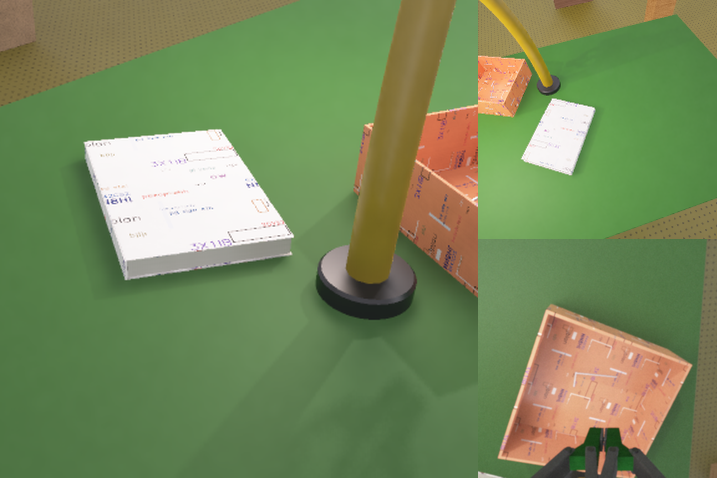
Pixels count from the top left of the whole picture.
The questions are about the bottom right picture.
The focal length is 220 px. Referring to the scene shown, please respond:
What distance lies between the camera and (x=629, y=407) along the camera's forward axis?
0.396 metres

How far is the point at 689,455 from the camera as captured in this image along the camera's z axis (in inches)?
18.08

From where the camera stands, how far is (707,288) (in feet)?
3.780

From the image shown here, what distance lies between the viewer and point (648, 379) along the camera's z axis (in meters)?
0.383

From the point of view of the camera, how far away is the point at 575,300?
0.329 m

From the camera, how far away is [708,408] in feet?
4.635

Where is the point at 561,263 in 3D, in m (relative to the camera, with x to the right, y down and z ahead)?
(-0.050, -0.134, 0.311)

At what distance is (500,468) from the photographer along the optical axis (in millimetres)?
405

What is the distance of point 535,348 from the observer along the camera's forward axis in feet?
0.860

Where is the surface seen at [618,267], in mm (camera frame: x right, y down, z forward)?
(31, -136, 321)
